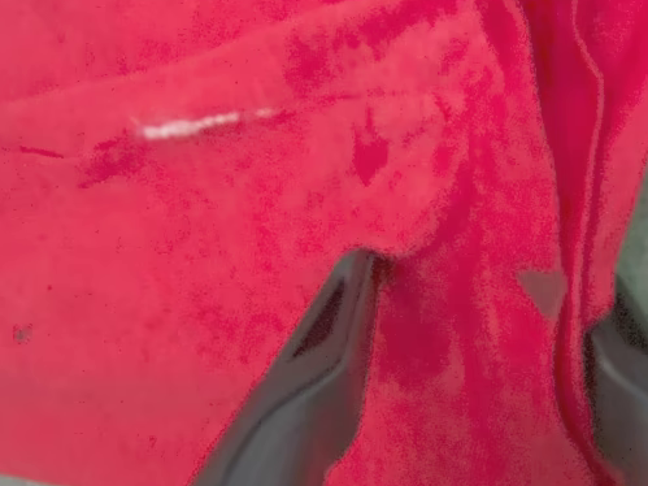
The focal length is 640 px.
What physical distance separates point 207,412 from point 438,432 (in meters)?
0.047

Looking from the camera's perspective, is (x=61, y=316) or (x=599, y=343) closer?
(x=599, y=343)

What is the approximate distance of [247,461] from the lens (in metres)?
0.075

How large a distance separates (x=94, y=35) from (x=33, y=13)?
0.060ft

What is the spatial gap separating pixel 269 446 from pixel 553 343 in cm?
5.1

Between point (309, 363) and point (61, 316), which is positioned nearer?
point (309, 363)

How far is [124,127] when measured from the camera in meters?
0.136

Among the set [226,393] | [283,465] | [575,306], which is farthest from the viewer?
[226,393]

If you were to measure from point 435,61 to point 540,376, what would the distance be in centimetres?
5.7

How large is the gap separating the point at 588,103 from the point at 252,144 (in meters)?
0.063

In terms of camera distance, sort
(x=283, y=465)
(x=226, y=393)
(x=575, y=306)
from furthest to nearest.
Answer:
1. (x=226, y=393)
2. (x=575, y=306)
3. (x=283, y=465)

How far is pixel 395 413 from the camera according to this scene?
12.0 cm

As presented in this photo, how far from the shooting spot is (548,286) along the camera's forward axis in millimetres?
100

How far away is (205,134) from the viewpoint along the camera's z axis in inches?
5.13

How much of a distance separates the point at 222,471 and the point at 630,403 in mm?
49

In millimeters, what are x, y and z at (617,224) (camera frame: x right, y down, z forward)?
(46, -3, 95)

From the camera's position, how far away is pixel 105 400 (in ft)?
0.489

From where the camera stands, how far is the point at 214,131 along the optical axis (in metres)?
0.129

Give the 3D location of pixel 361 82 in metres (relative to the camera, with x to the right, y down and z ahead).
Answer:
(0.007, -0.029, 0.114)

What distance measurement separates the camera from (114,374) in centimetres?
14.4

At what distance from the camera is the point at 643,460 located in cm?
7.0

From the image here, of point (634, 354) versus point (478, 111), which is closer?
point (634, 354)

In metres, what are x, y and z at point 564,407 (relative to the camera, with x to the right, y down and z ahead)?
(0.040, 0.028, 0.103)
